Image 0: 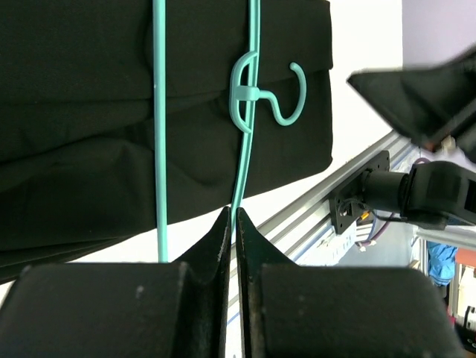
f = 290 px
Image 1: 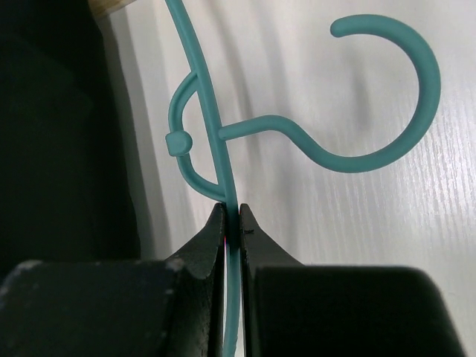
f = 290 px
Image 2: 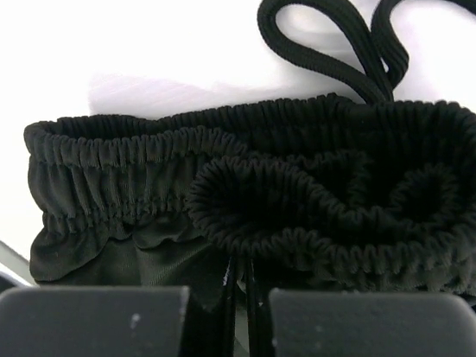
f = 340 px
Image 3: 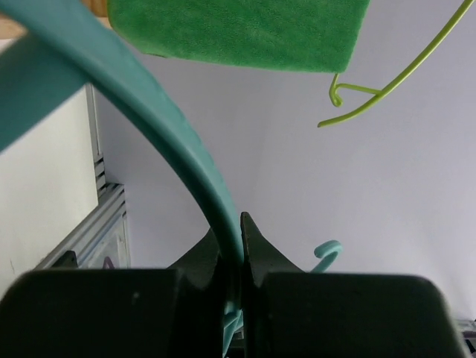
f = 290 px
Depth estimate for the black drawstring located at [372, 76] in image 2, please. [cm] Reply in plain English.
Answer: Maybe 10 cm.
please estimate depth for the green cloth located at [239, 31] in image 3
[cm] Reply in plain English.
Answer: Roughly 31 cm.
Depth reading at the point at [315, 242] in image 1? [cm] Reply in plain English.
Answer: It's 18 cm away.
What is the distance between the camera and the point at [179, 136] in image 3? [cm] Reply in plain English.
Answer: Roughly 6 cm from the viewpoint.
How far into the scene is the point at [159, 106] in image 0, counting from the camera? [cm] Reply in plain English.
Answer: Approximately 18 cm.
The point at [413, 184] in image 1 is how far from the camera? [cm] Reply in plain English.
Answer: The point at [413, 184] in image 1 sits about 16 cm away.
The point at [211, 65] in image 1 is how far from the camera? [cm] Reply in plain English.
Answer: I'd estimate 19 cm.
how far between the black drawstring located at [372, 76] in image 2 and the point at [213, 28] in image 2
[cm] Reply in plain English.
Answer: Close to 5 cm.
